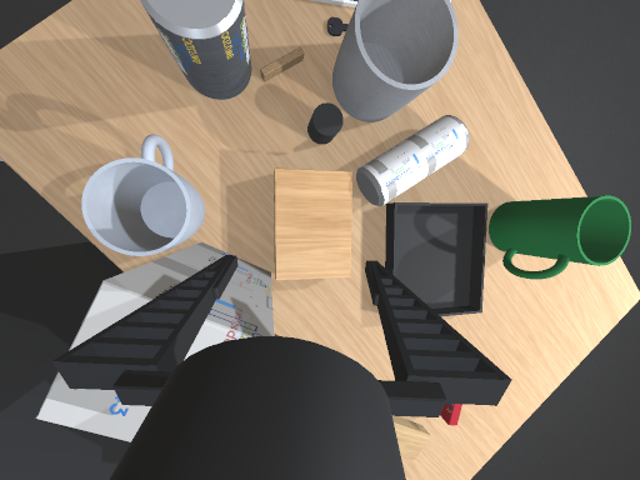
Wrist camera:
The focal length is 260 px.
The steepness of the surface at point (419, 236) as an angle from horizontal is 0 deg.
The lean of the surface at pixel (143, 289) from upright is 1 deg.
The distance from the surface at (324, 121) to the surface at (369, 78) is 6.3cm.
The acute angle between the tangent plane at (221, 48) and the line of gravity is 0 deg.
